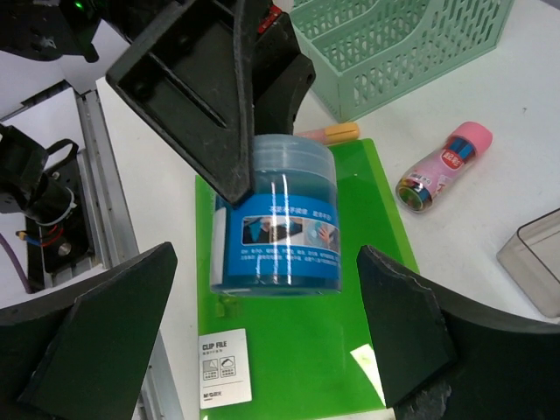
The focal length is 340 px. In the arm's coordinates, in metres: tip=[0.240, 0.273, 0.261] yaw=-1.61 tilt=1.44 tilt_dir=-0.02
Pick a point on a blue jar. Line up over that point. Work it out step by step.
Blue jar: at (284, 231)
Spot straight below the gripper: (265, 253)
Gap right in the image ≈ 0.010 m
Gap up in the image ≈ 0.006 m
Image right, in the arm's axes = (cos(yaw), sin(yaw)) = (cos(-1.61), sin(-1.61)) = (-0.039, -0.999)
Image up, in the arm's axes = (-sin(yaw), cos(yaw)) = (0.999, -0.039)
Move = gap right × image right + gap up × image up = 0.010 × (-0.039, -0.999) + 0.006 × (0.999, -0.039) = (0.006, -0.010) m
Target = tip + move = (0.240, 0.273) + (0.006, -0.010) = (0.246, 0.263) m
Distance to move = √(0.006² + (-0.010)²) = 0.012 m
Already lined up (within 0.02 m)? 0.012 < 0.02, so yes
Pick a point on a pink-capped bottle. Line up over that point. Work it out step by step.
Pink-capped bottle: at (442, 167)
Spot straight below the gripper: (265, 253)
Gap right in the image ≈ 0.149 m
Gap up in the image ≈ 0.178 m
Image right, in the arm's axes = (cos(yaw), sin(yaw)) = (cos(-1.61), sin(-1.61)) = (-0.039, -0.999)
Image up, in the arm's axes = (-sin(yaw), cos(yaw)) = (0.999, -0.039)
Move = gap right × image right + gap up × image up = 0.149 × (-0.039, -0.999) + 0.178 × (0.999, -0.039) = (0.172, -0.156) m
Target = tip + move = (0.240, 0.273) + (0.172, -0.156) = (0.412, 0.117) m
Distance to move = √(0.172² + (-0.156)²) = 0.232 m
Already lined up (within 0.02 m)? 0.232 ≥ 0.02, so no
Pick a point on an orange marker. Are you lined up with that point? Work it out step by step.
Orange marker: at (328, 133)
Spot straight below the gripper: (265, 253)
Gap right in the image ≈ 0.029 m
Gap up in the image ≈ 0.273 m
Image right, in the arm's axes = (cos(yaw), sin(yaw)) = (cos(-1.61), sin(-1.61)) = (-0.039, -0.999)
Image up, in the arm's axes = (-sin(yaw), cos(yaw)) = (0.999, -0.039)
Move = gap right × image right + gap up × image up = 0.029 × (-0.039, -0.999) + 0.273 × (0.999, -0.039) = (0.272, -0.040) m
Target = tip + move = (0.240, 0.273) + (0.272, -0.040) = (0.512, 0.233) m
Distance to move = √(0.272² + (-0.040)²) = 0.275 m
Lined up (within 0.02 m)? 0.275 ≥ 0.02, so no
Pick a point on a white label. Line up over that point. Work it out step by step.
White label: at (223, 381)
Spot straight below the gripper: (265, 253)
Gap right in the image ≈ -0.098 m
Gap up in the image ≈ -0.026 m
Image right, in the arm's axes = (cos(yaw), sin(yaw)) = (cos(-1.61), sin(-1.61)) = (-0.039, -0.999)
Image up, in the arm's axes = (-sin(yaw), cos(yaw)) = (0.999, -0.039)
Move = gap right × image right + gap up × image up = -0.098 × (-0.039, -0.999) + (-0.026) × (0.999, -0.039) = (-0.022, 0.099) m
Target = tip + move = (0.240, 0.273) + (-0.022, 0.099) = (0.218, 0.372) m
Distance to move = √((-0.022)² + 0.099²) = 0.101 m
Already lined up (within 0.02 m)? 0.101 ≥ 0.02, so no
